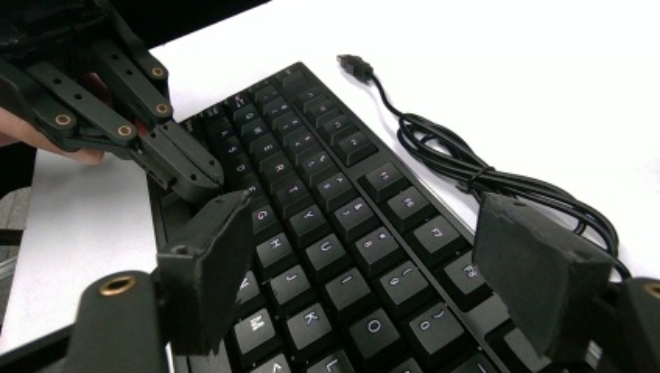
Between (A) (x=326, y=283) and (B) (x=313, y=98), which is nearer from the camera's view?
(A) (x=326, y=283)

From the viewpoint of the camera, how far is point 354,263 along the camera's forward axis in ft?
0.462

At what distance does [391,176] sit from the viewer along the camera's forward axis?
0.156 metres

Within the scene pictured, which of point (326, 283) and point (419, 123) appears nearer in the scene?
point (326, 283)

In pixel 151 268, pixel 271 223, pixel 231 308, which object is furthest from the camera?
pixel 151 268

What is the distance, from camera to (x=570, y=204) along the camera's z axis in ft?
0.459

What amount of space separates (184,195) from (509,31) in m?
0.249

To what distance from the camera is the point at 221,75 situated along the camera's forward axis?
11.79 inches

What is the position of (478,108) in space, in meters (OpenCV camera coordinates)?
(0.091, -0.048, 0.204)

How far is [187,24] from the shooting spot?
0.478 metres

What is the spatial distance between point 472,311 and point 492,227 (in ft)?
0.145

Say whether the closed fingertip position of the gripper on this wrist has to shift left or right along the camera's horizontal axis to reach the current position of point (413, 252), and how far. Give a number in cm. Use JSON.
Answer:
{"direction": "right", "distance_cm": 2.5}

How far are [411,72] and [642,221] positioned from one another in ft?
0.516

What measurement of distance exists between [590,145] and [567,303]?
145mm

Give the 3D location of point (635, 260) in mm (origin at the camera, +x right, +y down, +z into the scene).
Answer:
(120, 28, 132)

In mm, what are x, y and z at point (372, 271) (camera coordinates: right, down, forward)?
(17, 33, 132)

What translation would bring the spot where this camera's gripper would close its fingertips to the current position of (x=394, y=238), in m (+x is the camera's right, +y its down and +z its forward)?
(0.018, 0.013, 0.027)

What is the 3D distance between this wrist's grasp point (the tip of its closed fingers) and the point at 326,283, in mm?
38

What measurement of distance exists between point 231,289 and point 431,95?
18.8 centimetres

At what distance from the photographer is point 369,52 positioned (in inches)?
10.65

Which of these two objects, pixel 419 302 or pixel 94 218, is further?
pixel 94 218

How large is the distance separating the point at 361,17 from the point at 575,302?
1.004 ft

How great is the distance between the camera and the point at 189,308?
0.066m

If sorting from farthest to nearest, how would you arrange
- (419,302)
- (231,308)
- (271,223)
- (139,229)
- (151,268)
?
(139,229), (151,268), (271,223), (419,302), (231,308)

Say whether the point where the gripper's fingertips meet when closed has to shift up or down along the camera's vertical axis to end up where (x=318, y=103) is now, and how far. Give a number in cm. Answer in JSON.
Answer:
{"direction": "up", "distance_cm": 6.1}

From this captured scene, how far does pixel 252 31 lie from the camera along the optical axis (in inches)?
13.54

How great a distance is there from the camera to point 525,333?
75 millimetres
